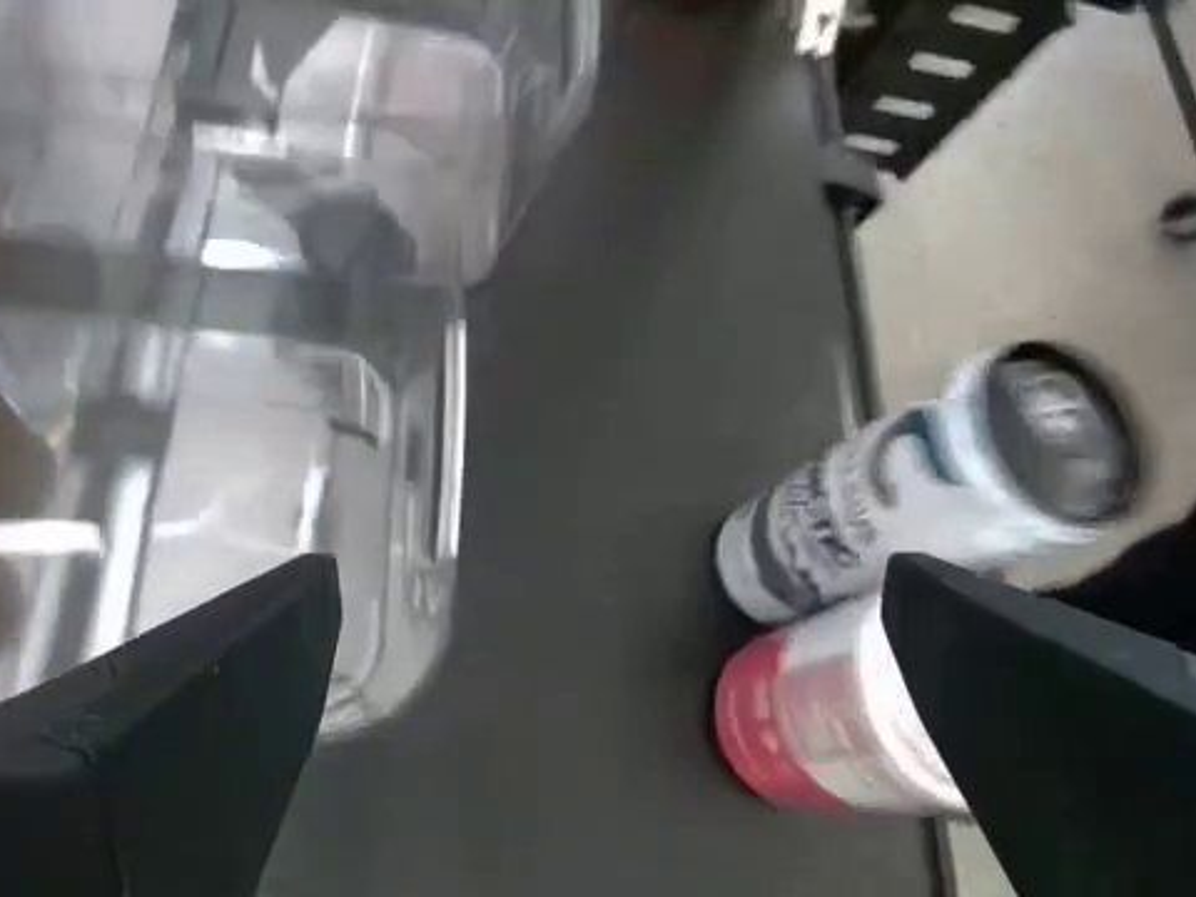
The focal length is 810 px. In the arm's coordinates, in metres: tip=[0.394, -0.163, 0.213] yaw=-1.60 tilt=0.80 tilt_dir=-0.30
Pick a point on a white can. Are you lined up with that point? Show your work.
White can: pixel (913, 487)
Where the gripper would land if lowered straight down: (416, 738)
Offset right in the image ≈ 0.118 m
Offset up in the image ≈ 0.056 m
Image right, in the arm's axes = (cos(yaw), sin(yaw)) = (cos(-1.60), sin(-1.60)) = (-0.029, -1.000)
Image up, in the arm's axes = (-sin(yaw), cos(yaw)) = (1.000, -0.029)
Move = offset right × image right + offset up × image up = 0.118 × (-0.029, -1.000) + 0.056 × (1.000, -0.029) = (0.053, -0.120) m
Goal = tip + move = (0.394, -0.163) + (0.053, -0.120) = (0.447, -0.283) m
Length of the move = √(0.053² + (-0.120)²) = 0.131 m
Lined up (within 0.02 m)? 0.131 ≥ 0.02, so no
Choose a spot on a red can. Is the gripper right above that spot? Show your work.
Red can: pixel (835, 723)
Where the gripper would land if lowered straight down: (416, 738)
Offset right in the image ≈ 0.112 m
Offset up in the image ≈ -0.003 m
Image right, in the arm's axes = (cos(yaw), sin(yaw)) = (cos(-1.60), sin(-1.60)) = (-0.029, -1.000)
Image up, in the arm's axes = (-sin(yaw), cos(yaw)) = (1.000, -0.029)
Move = offset right × image right + offset up × image up = 0.112 × (-0.029, -1.000) + (-0.003) × (1.000, -0.029) = (-0.006, -0.112) m
Goal = tip + move = (0.394, -0.163) + (-0.006, -0.112) = (0.388, -0.275) m
Length of the move = √((-0.006)² + (-0.112)²) = 0.112 m
Lined up (within 0.02 m)? 0.112 ≥ 0.02, so no
